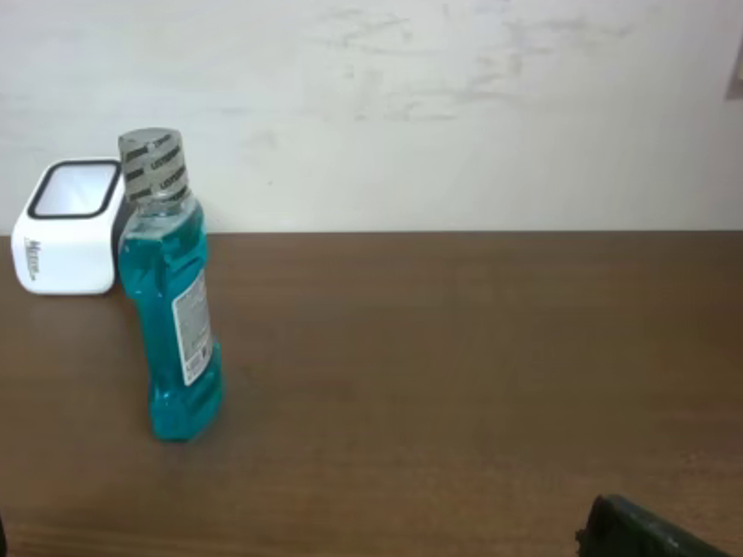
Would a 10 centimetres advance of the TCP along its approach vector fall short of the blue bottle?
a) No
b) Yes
b) Yes
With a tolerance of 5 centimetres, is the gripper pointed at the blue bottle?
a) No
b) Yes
a) No
